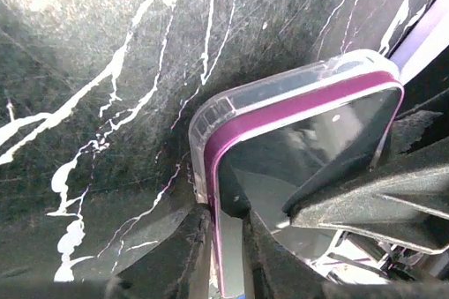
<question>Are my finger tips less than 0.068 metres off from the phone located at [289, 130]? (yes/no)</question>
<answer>yes</answer>
